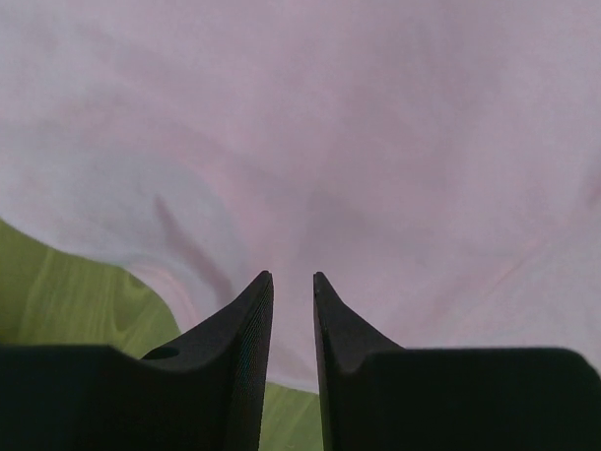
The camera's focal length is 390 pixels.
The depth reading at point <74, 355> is 1.3 inches.
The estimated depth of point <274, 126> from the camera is 7.8 inches.
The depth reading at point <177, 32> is 7.4 inches.
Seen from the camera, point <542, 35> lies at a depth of 6.8 inches.
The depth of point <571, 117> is 7.1 inches.
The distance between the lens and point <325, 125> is 7.7 inches.
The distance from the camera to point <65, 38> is 7.6 inches.
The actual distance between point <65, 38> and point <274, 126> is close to 4.4 inches.
